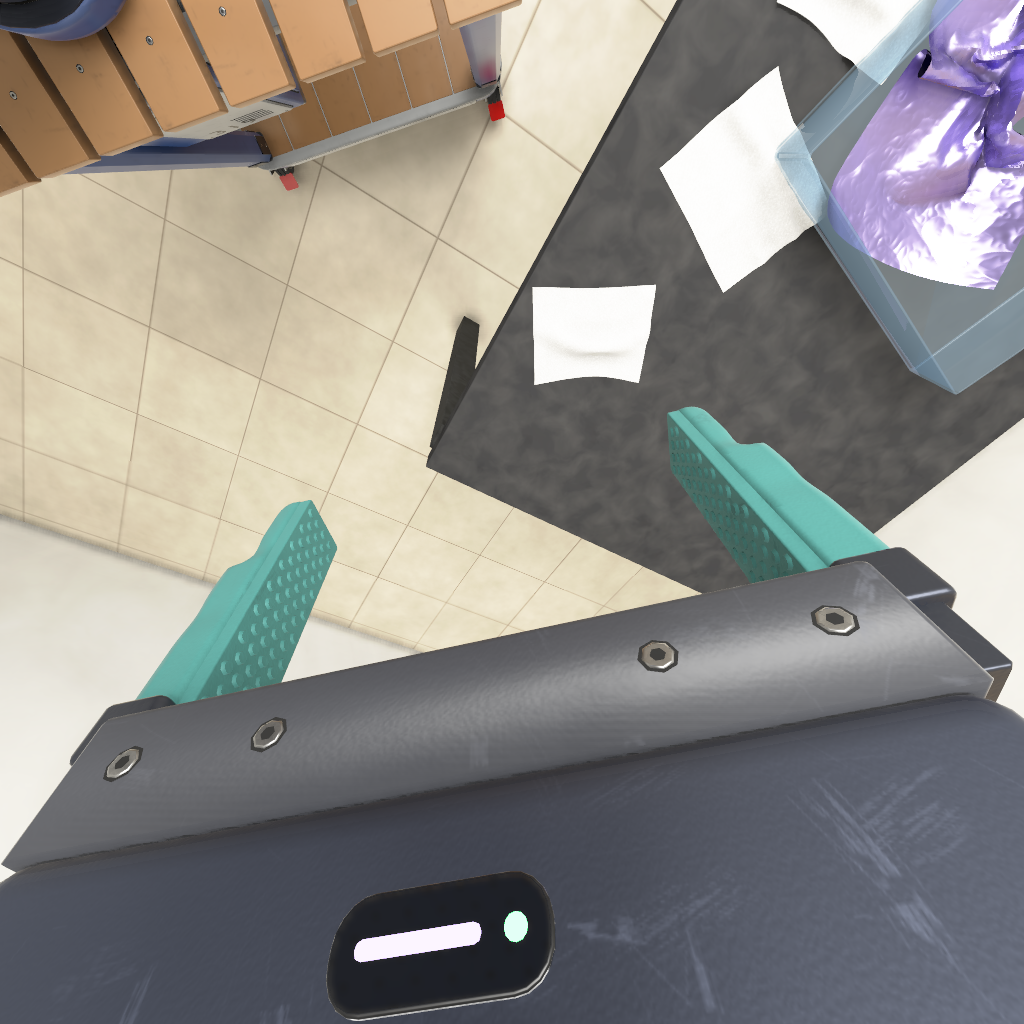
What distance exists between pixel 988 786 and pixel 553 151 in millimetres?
1404

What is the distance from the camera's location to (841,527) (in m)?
0.086

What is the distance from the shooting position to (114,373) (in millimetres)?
1426

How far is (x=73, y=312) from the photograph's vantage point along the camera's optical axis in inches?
52.11

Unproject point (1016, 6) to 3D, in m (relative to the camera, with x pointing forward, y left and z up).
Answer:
(0.494, -0.515, 0.516)

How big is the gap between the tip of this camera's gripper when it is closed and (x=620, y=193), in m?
0.592

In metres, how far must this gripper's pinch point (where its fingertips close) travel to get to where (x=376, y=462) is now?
1.548

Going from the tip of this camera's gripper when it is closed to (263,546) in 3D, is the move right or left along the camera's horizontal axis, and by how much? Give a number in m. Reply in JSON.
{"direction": "left", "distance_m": 0.062}

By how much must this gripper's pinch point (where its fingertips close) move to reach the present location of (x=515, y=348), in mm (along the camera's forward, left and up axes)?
(542, -11, 226)

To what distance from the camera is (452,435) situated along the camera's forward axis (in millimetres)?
774

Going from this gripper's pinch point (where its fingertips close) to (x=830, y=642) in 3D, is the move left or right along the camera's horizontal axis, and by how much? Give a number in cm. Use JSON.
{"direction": "right", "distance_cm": 4.2}

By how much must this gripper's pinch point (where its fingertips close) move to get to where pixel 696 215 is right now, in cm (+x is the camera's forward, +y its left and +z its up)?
(44.9, -23.6, 36.0)

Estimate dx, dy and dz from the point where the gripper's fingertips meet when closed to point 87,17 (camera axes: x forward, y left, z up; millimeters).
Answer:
(232, 330, 383)

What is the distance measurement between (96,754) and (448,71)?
1238mm

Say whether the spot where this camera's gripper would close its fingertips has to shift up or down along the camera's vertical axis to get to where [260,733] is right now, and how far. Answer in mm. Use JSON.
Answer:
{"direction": "down", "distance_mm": 37}

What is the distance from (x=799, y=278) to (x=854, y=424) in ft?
0.896

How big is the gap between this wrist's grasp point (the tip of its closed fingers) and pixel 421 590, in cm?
190.0

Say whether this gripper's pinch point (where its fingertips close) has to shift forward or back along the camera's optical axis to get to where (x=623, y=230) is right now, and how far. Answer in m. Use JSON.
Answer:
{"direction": "forward", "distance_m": 0.458}

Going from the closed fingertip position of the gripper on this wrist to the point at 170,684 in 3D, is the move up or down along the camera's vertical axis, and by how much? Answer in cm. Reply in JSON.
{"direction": "down", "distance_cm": 4.2}

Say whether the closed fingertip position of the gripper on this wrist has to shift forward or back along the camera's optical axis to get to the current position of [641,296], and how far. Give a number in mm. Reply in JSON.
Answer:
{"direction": "forward", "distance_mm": 503}
